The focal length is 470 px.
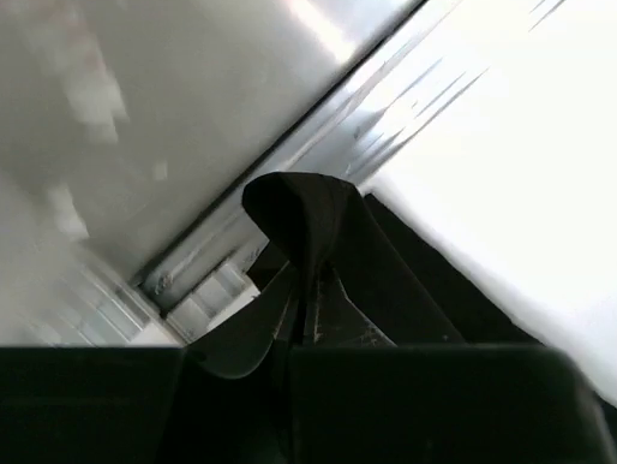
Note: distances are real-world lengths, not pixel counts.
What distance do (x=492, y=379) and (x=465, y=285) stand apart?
1.093 ft

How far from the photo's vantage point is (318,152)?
1.257 feet

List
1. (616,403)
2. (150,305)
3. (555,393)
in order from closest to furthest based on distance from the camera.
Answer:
(555,393) → (616,403) → (150,305)

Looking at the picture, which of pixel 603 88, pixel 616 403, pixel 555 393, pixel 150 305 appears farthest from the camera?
pixel 150 305

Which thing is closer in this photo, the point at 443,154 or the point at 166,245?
the point at 443,154

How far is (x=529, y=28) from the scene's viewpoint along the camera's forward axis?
0.306m

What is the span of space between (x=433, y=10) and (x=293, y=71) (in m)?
0.110

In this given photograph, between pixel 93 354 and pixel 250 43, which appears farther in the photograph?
pixel 250 43

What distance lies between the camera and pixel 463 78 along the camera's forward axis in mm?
322

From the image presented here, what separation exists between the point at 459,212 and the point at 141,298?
0.930ft

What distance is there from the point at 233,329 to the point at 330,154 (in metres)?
0.298

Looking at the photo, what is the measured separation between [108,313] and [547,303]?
35.5 cm

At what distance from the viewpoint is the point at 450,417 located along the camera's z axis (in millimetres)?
31

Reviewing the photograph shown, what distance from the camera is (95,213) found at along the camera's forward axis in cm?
40.3

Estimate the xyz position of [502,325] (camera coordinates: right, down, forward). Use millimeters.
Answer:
(143, 69, 343)

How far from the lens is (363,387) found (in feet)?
0.107

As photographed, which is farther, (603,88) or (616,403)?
(616,403)

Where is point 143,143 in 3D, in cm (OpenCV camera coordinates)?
(-13.1, -7.0, 37.8)

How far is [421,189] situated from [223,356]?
0.287 m

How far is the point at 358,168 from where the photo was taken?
355 mm

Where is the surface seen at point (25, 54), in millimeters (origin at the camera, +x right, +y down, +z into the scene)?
(-211, -132, 353)

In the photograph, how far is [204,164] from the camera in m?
0.390

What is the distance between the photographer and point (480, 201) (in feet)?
1.096
